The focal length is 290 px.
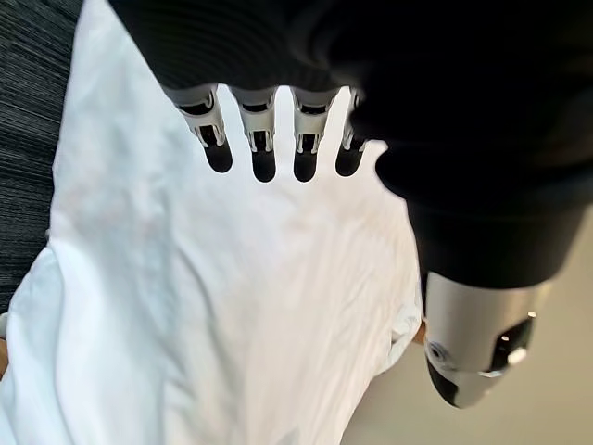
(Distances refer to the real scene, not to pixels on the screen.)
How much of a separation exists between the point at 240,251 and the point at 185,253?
5.3 cm

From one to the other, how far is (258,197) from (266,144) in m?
0.149

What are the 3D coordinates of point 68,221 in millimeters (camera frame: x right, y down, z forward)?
(-197, -15, 244)

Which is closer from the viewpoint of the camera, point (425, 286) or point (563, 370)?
point (425, 286)

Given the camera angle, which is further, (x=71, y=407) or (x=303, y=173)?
(x=71, y=407)

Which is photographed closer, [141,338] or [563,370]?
[141,338]

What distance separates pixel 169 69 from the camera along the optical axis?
7.6cm

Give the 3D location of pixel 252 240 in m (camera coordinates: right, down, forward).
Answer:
(-0.053, 0.001, 0.303)

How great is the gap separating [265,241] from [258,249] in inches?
0.53

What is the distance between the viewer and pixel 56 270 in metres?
0.245

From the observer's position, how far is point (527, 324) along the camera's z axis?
0.068 meters

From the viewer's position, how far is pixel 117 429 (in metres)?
0.224

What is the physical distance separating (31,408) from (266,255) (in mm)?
219

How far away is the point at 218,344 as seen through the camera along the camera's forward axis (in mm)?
278

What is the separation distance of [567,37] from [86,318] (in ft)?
0.982

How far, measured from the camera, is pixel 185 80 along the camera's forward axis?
80 mm

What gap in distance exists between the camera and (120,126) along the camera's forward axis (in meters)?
0.244

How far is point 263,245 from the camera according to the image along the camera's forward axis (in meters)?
0.315

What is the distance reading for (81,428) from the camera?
0.214 metres

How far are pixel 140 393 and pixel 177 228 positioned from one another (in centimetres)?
13.8

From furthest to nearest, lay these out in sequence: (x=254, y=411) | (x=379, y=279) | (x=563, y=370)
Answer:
1. (x=563, y=370)
2. (x=379, y=279)
3. (x=254, y=411)

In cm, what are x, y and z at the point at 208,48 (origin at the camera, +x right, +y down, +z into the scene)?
(-2.1, -4.3, 6.5)

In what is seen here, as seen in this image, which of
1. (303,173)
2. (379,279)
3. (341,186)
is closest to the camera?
(303,173)
